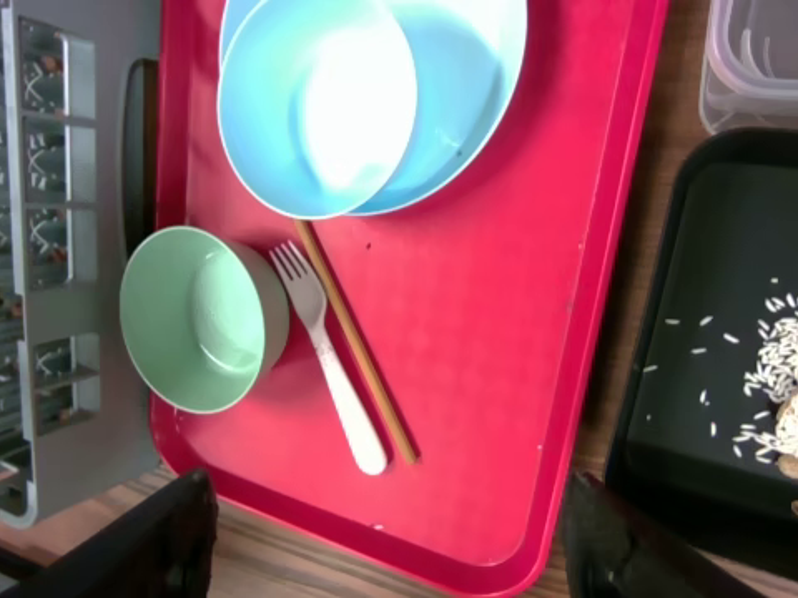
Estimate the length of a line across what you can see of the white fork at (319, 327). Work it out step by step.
Real size ≈ 16.0 cm
Endpoints: (285, 243), (379, 472)
Size in the image = √((379 − 285)² + (472 − 243)²) = 248 px
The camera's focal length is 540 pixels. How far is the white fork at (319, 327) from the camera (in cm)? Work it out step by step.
Depth = focal length × real size ÷ size in the image = 540 × 16.0 ÷ 248 = 34.8 cm
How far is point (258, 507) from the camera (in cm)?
38.4
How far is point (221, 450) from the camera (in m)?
0.404
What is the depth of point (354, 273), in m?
0.338
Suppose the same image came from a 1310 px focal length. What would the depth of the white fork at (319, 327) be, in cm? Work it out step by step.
Depth = focal length × real size ÷ size in the image = 1310 × 16.0 ÷ 248 = 84.5 cm
